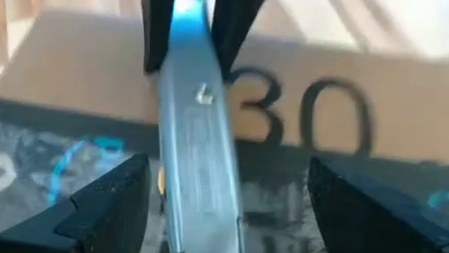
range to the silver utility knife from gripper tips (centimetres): 2.9
